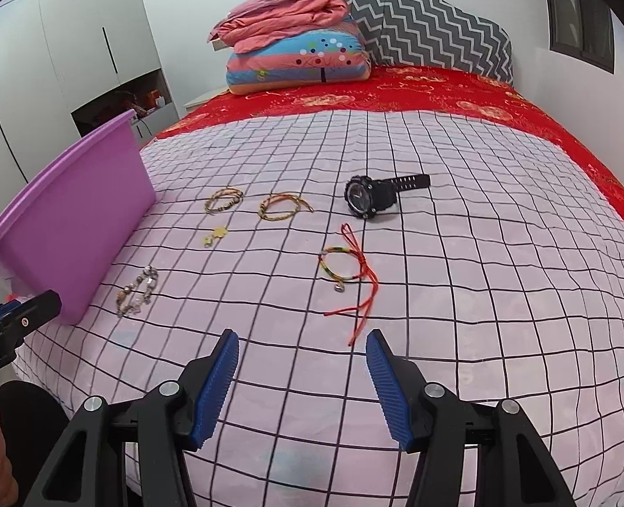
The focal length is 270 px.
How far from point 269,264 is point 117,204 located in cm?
28.5

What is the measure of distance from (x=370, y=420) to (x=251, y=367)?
0.364 ft

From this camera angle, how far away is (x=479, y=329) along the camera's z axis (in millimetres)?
211

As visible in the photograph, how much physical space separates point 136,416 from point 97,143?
15.87 inches

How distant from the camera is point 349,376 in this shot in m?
0.202

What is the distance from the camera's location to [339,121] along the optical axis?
62.2cm

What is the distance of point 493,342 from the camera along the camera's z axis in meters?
0.199

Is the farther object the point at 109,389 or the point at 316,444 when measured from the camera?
the point at 109,389

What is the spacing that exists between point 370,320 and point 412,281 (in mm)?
62

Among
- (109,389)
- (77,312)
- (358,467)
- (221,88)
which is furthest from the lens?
(221,88)

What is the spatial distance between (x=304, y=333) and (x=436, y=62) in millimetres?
1820

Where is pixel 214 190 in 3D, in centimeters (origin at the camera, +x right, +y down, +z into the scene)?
(-16.8, -11.2, 44.4)

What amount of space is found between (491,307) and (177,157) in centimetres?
71.9

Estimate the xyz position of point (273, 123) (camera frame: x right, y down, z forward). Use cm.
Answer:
(-10.3, -35.7, 67.9)

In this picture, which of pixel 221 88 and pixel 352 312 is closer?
pixel 352 312

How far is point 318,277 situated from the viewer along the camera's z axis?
0.280 metres

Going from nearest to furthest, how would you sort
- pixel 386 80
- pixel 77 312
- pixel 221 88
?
1. pixel 77 312
2. pixel 386 80
3. pixel 221 88

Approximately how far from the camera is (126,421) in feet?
0.181

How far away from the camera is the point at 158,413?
0.186 feet

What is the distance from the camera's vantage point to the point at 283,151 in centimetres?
52.6

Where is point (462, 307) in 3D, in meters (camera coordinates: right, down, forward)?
(0.147, 0.049, 0.231)

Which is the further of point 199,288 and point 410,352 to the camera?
point 199,288

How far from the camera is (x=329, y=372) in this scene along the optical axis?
207mm
